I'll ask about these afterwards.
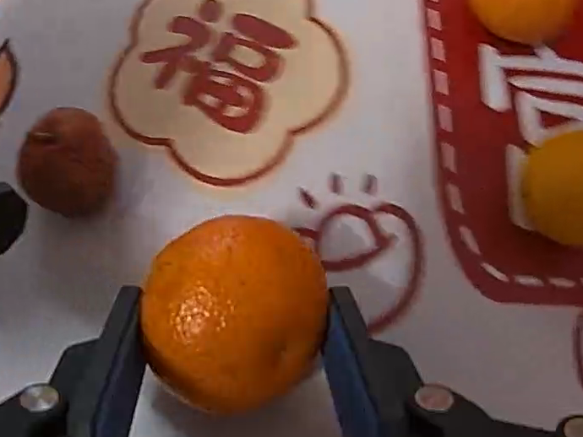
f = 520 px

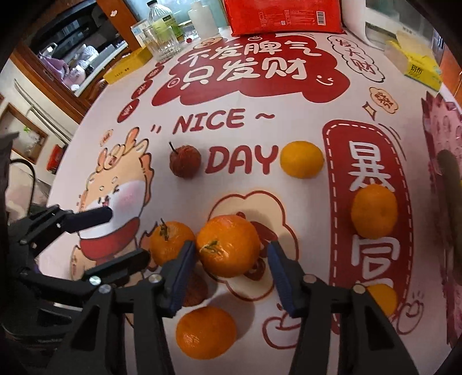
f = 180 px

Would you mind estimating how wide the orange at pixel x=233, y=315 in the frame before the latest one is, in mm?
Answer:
About 40 mm
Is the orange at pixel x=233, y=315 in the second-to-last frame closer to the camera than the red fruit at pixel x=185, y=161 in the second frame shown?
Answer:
Yes
